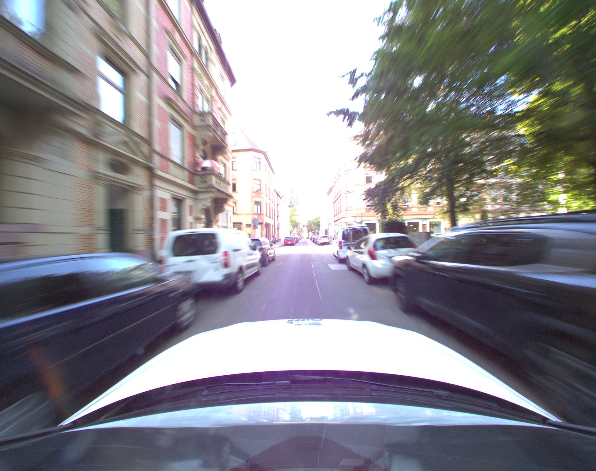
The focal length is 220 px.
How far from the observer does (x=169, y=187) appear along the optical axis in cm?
1031

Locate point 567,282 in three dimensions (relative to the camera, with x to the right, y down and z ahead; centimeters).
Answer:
(210, 38, 176)

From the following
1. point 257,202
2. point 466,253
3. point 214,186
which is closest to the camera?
point 466,253

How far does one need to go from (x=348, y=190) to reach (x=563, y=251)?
31312 millimetres

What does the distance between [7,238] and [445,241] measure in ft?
27.3

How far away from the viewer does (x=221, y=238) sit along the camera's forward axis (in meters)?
5.56

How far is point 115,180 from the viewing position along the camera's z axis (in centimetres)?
738

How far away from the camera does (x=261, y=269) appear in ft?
30.2

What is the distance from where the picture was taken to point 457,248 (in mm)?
3060

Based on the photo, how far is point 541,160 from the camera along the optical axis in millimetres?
11078

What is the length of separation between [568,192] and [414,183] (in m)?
7.28

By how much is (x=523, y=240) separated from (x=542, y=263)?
1.04 ft

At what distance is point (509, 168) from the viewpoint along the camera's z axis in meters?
12.2

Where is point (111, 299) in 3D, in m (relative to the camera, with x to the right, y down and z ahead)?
(-1.99, 0.67, 2.33)

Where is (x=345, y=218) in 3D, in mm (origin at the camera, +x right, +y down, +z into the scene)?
(6269, -2238, 32560)

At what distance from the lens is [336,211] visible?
132 feet

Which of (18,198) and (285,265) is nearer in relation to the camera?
(18,198)

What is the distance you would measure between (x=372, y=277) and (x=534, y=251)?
15.8 feet

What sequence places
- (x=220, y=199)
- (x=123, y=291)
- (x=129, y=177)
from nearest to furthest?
1. (x=123, y=291)
2. (x=129, y=177)
3. (x=220, y=199)

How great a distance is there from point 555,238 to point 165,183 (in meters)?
11.9

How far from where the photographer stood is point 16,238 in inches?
186

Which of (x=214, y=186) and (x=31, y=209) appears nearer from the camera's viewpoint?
(x=31, y=209)

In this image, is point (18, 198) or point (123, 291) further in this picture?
point (18, 198)
